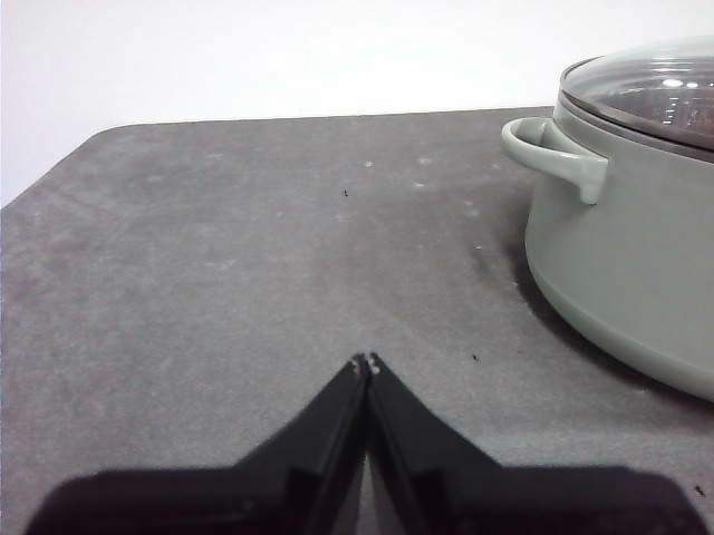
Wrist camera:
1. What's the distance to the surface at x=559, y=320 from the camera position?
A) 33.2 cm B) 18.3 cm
A
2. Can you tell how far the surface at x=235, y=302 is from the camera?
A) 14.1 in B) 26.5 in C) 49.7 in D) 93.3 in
A
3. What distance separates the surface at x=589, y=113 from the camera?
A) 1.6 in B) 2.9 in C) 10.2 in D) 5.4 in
C
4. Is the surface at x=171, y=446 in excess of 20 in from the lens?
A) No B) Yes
A
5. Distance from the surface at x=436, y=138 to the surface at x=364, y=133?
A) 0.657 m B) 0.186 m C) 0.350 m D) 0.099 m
D
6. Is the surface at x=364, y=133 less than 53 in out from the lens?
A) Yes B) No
A
